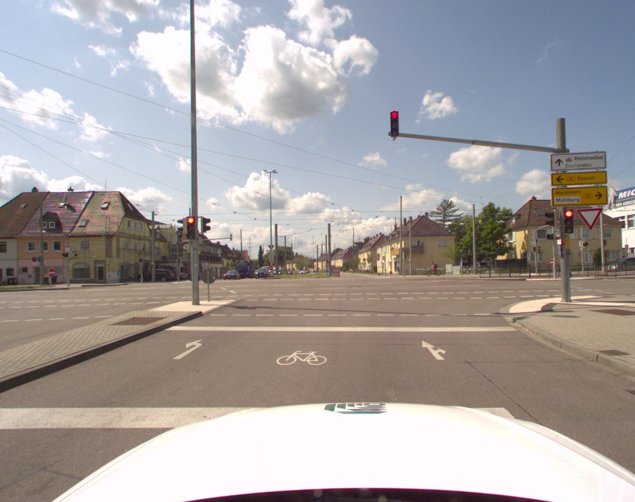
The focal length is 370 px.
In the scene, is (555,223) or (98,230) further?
(98,230)

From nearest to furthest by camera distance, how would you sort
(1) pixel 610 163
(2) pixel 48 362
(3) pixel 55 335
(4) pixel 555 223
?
(2) pixel 48 362 → (3) pixel 55 335 → (1) pixel 610 163 → (4) pixel 555 223

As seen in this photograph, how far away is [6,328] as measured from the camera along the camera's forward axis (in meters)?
10.4

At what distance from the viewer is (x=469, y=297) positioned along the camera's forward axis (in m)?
14.8

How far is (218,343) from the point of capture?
7.31 meters

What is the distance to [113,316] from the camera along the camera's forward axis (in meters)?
11.6

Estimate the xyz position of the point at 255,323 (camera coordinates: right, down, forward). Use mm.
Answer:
(-1514, 1817, 9640)

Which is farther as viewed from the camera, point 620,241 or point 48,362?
point 620,241

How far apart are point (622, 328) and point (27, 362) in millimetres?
10351

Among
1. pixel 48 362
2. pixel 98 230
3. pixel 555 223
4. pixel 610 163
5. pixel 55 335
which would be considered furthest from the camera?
pixel 98 230

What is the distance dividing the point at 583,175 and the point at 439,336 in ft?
29.4

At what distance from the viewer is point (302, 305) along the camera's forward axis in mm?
13063

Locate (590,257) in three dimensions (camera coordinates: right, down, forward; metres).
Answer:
(36.02, 0.93, 45.99)

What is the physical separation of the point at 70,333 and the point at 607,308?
44.5ft

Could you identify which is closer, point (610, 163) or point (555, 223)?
point (610, 163)

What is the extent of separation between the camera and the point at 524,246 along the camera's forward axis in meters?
47.2

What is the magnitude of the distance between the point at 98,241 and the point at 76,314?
43.4 m

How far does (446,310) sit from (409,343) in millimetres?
5113

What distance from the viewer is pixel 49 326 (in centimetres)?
1022

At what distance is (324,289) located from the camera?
19.1 metres

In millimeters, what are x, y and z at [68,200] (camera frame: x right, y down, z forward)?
(-34171, -6803, 55707)

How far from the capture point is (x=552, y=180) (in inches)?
478

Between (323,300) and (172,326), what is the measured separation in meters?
6.48
